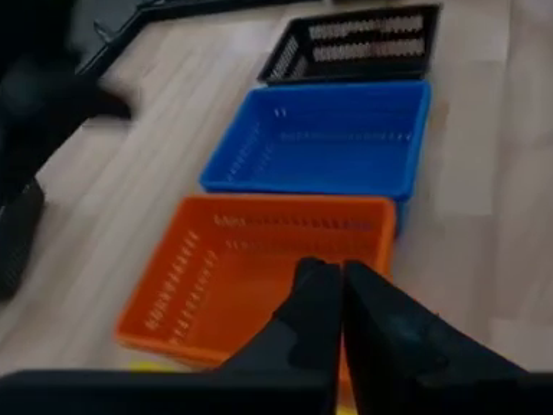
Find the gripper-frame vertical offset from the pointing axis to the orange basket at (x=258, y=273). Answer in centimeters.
Move the gripper 11 cm down.

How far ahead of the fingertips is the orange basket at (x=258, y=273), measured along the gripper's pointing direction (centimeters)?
That'd be 22 cm.

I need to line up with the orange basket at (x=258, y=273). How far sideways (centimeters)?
Probably 5 cm left.

